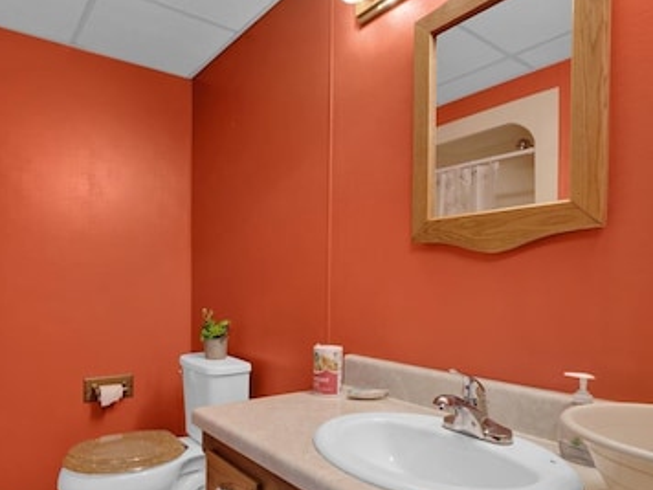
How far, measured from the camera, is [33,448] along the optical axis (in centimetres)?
182

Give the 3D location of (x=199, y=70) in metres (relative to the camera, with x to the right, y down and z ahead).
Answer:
(-0.72, -0.93, 2.41)

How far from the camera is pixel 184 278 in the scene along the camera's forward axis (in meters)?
2.37

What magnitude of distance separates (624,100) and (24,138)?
2222 millimetres

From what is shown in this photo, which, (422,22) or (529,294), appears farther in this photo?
(422,22)

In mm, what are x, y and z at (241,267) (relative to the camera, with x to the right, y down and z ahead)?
(-415, 112, 1993)

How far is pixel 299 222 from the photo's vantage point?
5.51 feet

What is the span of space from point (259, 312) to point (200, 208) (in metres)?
0.81

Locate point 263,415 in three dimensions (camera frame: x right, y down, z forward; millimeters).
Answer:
(-160, 416, 1006)

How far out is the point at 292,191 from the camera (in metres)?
1.73

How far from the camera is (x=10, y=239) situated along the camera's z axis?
1.85 metres

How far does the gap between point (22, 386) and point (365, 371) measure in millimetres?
1644

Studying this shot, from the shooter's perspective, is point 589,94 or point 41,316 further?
point 41,316

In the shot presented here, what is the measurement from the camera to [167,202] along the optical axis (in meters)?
2.35

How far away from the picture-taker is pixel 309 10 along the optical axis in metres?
1.73

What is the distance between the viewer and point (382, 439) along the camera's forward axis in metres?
1.01

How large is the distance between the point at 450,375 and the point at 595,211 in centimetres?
48

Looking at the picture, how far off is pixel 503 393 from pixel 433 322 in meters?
0.27

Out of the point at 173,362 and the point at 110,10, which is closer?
the point at 110,10

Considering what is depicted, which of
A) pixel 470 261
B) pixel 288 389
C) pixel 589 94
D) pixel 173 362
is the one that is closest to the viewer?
pixel 589 94

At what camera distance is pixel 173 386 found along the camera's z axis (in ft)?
7.48

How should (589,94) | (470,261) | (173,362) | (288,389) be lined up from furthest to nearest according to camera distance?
1. (173,362)
2. (288,389)
3. (470,261)
4. (589,94)

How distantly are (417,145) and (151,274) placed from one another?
1.61 metres
